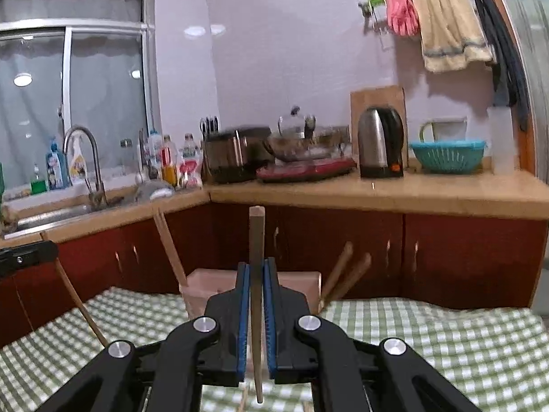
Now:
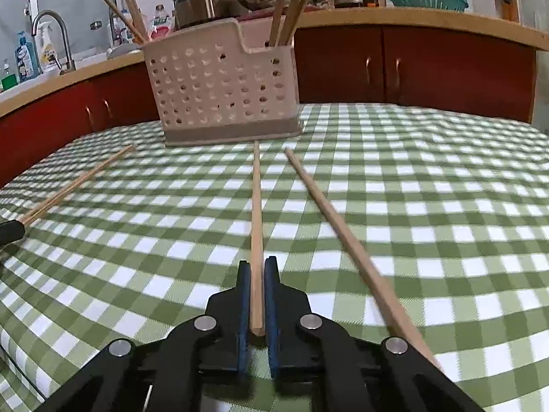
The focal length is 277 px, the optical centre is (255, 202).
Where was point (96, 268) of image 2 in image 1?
out of view
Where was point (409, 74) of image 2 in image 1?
[426, 256]
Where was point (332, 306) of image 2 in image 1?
out of view
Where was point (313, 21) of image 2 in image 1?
[340, 202]
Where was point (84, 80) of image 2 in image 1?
[115, 227]
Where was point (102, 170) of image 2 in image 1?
hidden
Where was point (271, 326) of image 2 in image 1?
on the gripper
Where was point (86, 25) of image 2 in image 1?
[117, 141]
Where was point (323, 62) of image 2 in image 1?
[346, 242]
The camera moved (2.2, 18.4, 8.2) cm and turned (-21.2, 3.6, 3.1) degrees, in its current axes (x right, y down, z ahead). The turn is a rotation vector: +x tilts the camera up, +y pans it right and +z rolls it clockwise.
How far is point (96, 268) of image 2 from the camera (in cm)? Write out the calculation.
Same point in image 1: out of view, so can't triangulate
Depth by eye ≈ 15.8 cm
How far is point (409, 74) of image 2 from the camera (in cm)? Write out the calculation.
Same point in image 1: (426, 256)
Lens distortion: too large to triangulate
Depth by eye ≈ 49.5 cm
